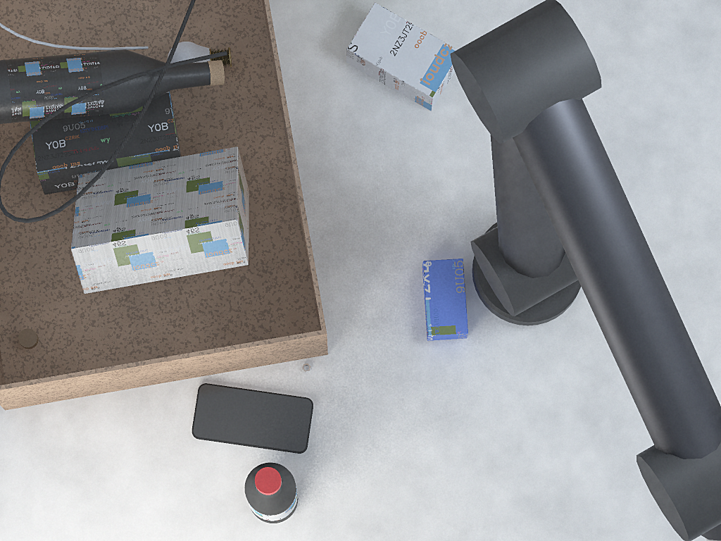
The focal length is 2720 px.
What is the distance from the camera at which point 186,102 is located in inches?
133.22

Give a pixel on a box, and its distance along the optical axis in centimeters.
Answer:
(161, 220), 318.3 centimeters

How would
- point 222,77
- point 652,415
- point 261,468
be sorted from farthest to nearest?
point 222,77 > point 261,468 > point 652,415

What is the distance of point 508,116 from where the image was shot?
2.639 metres

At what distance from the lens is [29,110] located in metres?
3.231

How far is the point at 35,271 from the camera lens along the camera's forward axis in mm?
3346

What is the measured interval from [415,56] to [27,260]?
53.8cm

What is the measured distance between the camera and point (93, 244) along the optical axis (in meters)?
3.167

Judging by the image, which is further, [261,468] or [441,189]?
[441,189]

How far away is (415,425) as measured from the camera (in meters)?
3.318

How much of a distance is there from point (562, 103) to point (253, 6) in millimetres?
834

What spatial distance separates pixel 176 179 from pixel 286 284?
0.202 m

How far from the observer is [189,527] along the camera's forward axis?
3295 mm

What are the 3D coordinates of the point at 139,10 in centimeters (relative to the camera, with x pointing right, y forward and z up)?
(-27.7, 340.4, 32.6)

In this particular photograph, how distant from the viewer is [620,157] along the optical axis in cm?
337.7

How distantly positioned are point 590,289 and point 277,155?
74.6 centimetres

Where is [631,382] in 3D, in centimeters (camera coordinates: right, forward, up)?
(27.5, 275.9, -11.4)

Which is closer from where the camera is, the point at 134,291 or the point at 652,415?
the point at 652,415
